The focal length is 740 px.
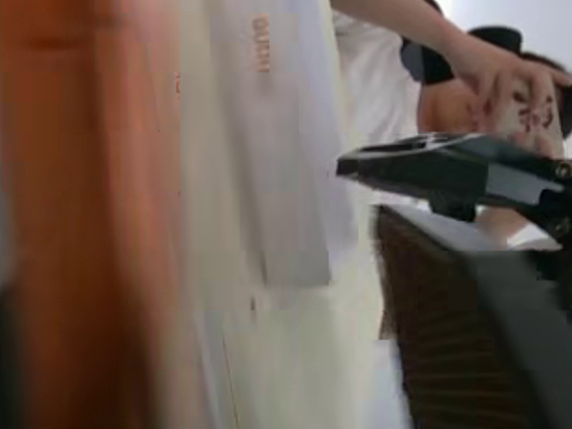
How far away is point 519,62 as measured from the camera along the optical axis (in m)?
0.95

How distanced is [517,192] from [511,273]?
0.13 metres

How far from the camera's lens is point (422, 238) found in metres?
0.09

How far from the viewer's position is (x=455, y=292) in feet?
0.27

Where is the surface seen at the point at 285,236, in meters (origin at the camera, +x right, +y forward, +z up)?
(-0.001, 0.317, -0.009)

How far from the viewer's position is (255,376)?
27.6 centimetres

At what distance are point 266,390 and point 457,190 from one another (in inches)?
4.93

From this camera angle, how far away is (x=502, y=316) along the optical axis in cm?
7.5

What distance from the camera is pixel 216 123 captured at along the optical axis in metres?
0.27

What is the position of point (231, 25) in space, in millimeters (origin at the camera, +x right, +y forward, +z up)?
(-23, 295, 77)

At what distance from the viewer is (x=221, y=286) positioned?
25.8cm

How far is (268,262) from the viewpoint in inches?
12.38

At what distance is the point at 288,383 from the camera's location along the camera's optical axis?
322mm

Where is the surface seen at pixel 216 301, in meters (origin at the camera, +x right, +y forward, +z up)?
(-0.024, 0.249, -0.029)
